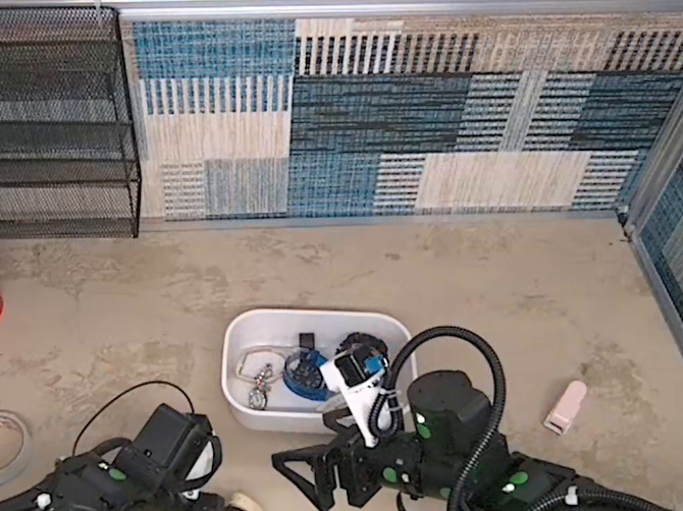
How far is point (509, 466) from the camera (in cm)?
68.9
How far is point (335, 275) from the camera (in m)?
1.169
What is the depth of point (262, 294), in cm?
114.8
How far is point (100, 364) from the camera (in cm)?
106.6
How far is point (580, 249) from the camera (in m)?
1.203
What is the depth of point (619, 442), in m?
0.987
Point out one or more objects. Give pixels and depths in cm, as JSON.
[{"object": "black wire shelf rack", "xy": [46, 140], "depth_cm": 115.5}]
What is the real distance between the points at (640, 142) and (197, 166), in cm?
67.2
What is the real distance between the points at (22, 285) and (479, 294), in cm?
68.3
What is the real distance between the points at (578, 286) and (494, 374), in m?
0.568
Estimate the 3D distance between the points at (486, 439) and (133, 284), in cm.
65.5
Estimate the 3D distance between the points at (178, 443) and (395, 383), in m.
0.213
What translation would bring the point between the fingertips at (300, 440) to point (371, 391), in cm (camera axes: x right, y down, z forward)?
6.1, -6.4, -9.2
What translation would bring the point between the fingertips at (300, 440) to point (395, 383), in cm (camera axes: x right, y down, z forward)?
8.3, -7.2, -9.7
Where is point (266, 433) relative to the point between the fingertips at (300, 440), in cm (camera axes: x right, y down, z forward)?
-3.0, 2.1, 16.2
